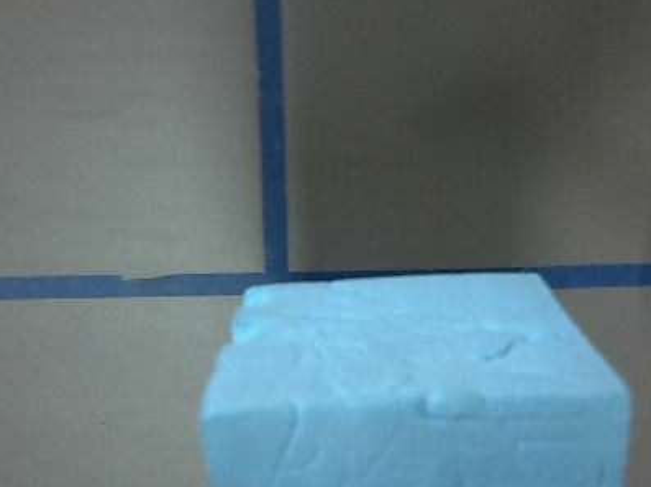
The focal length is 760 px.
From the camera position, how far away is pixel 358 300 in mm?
147

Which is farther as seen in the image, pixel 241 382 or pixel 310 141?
pixel 310 141

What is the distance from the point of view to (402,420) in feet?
0.351

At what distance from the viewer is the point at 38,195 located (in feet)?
1.007

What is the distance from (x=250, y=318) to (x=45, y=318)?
0.210 meters

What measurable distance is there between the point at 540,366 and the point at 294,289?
5.9 centimetres

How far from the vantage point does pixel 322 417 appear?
0.107 m

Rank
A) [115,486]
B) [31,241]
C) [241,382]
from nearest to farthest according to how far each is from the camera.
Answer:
[241,382]
[31,241]
[115,486]

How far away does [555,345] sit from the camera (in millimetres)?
120

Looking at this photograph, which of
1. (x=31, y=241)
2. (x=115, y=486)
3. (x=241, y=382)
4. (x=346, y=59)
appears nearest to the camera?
(x=241, y=382)

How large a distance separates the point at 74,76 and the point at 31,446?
165mm

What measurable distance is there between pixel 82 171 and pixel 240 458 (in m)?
0.220

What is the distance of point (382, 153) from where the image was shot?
11.72 inches

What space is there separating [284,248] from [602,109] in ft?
0.445

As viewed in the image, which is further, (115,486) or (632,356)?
(115,486)

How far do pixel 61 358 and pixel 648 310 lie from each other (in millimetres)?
248

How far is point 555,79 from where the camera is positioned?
0.945ft

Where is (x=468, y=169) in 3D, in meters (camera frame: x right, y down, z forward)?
(0.056, -0.029, 0.298)

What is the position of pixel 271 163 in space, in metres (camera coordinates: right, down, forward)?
(-0.021, -0.032, 0.300)

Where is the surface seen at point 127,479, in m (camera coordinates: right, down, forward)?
(-0.089, 0.107, 0.344)

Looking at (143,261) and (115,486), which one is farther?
(115,486)

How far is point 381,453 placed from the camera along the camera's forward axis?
108 mm

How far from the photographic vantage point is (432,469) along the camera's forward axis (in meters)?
0.109
